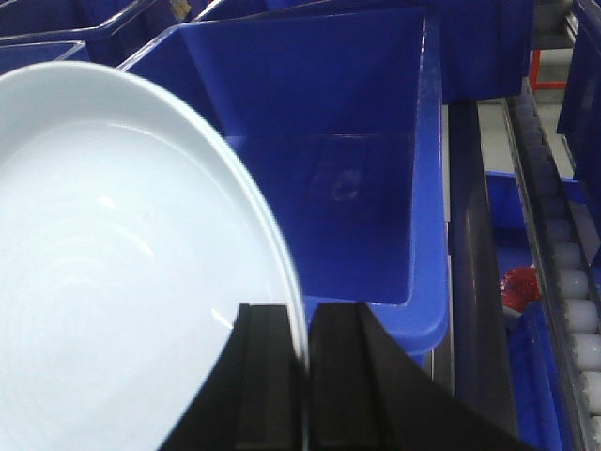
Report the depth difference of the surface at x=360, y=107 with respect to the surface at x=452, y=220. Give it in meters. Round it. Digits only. 0.16
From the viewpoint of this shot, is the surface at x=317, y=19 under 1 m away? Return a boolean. True
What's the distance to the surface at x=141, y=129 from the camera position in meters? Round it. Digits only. 0.14
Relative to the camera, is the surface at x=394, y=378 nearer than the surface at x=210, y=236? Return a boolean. True
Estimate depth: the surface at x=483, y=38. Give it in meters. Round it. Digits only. 0.59
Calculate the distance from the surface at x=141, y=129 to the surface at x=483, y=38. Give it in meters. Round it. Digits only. 0.57
